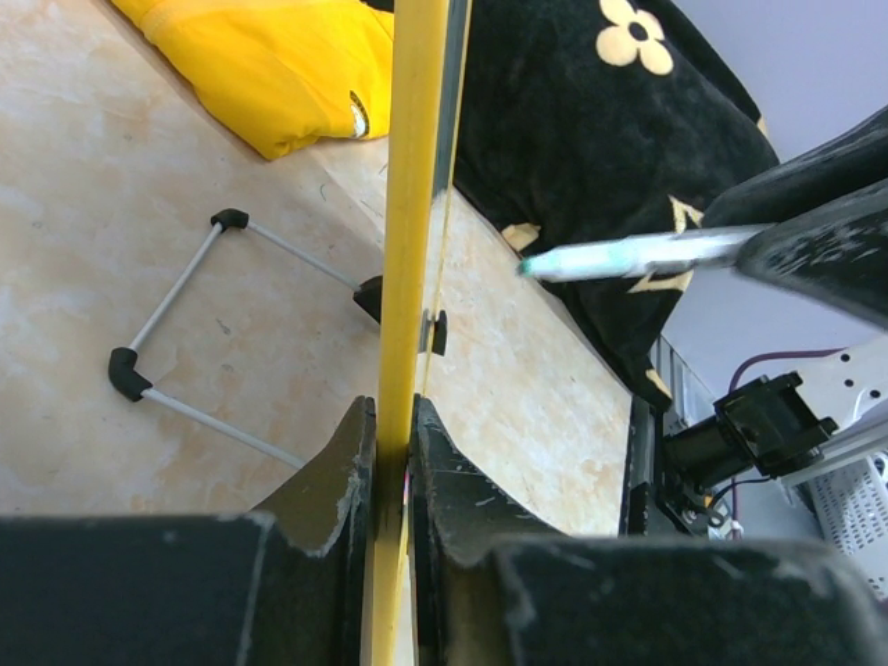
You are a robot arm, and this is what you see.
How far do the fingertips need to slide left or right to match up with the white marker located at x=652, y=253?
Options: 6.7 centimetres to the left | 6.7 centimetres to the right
6.7 centimetres to the right
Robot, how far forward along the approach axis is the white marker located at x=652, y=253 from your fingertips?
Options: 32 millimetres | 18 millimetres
32 millimetres
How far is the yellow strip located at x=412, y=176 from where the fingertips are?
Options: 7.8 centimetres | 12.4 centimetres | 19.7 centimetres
7.8 centimetres
